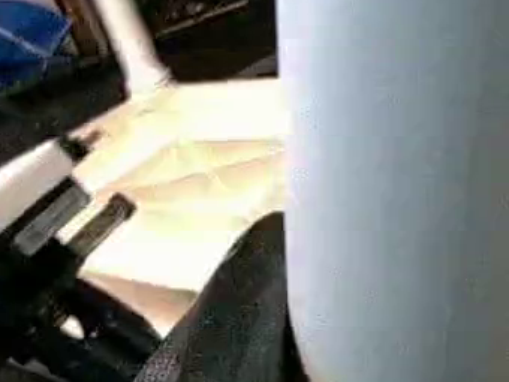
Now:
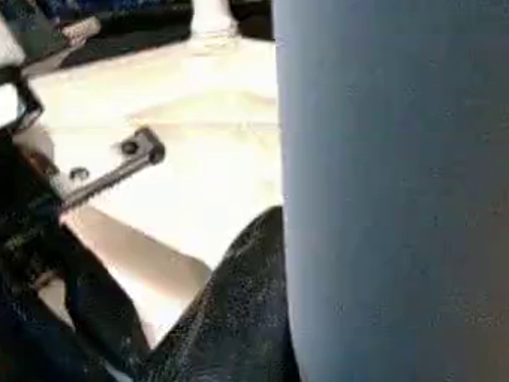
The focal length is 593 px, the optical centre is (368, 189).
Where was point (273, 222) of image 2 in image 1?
on the gripper
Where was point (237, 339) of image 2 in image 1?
on the gripper
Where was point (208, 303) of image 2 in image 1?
on the gripper
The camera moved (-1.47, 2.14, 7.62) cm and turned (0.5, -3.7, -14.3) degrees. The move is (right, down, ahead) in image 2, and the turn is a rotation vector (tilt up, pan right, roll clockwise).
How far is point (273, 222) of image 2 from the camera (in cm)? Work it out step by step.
Match in image 1: it moves with the camera, so can't triangulate
Depth ≈ 9.2 cm
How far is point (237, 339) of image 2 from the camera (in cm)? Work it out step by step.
Match in image 1: it moves with the camera, so can't triangulate
Depth ≈ 7.0 cm
